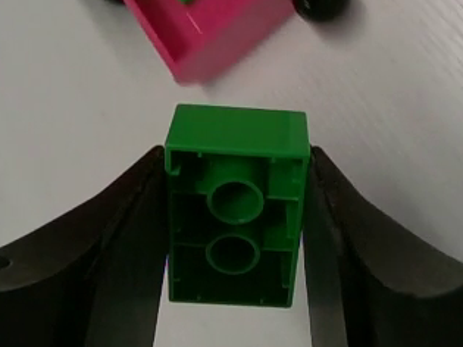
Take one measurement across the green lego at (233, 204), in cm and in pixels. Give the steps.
Real span: about 4.9 cm
Endpoints: (227, 303), (240, 109)
Span in pixels = sqrt((240 - 227)^2 + (303 - 109)^2) = 194 px
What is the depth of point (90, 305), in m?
0.076
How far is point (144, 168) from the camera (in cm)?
12.6
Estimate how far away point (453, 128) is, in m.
0.283
